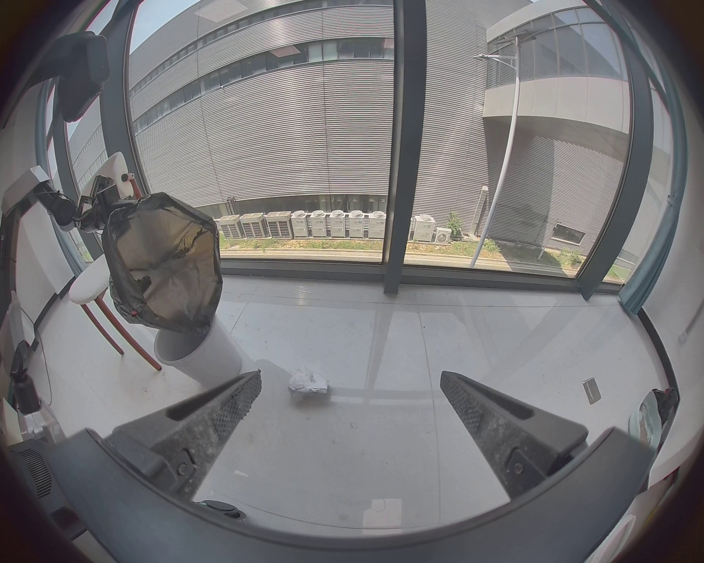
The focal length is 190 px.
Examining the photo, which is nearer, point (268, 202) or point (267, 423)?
point (267, 423)

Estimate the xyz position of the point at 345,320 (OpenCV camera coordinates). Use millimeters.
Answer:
(-25, 149, 757)

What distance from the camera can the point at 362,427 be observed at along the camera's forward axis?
0.465 metres

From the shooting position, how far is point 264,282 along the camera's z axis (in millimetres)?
933

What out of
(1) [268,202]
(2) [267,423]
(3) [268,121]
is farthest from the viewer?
(1) [268,202]

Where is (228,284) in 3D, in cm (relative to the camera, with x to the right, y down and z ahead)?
(-66.1, 0.8, 92.7)

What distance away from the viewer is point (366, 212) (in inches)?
31.53

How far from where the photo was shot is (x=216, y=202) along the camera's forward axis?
80.8cm

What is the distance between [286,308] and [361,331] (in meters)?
0.339

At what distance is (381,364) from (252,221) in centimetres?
87.1

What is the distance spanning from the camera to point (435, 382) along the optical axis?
55.1 centimetres

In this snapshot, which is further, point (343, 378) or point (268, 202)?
point (268, 202)

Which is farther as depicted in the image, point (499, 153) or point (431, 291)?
point (431, 291)

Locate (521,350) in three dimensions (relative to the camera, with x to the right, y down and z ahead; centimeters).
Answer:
(70.1, 27.9, 59.6)

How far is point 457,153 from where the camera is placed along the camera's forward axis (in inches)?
22.90

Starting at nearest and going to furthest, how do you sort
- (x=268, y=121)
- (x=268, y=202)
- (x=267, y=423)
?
(x=267, y=423) < (x=268, y=121) < (x=268, y=202)

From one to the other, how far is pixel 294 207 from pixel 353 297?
48.5cm

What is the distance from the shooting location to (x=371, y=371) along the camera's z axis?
1.957 ft

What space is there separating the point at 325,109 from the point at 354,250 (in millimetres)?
614

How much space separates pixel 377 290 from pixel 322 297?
10.09 inches

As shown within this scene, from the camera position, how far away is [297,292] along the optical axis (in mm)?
879

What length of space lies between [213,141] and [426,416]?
132.7 cm

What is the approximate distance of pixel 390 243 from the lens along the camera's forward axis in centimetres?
72.0
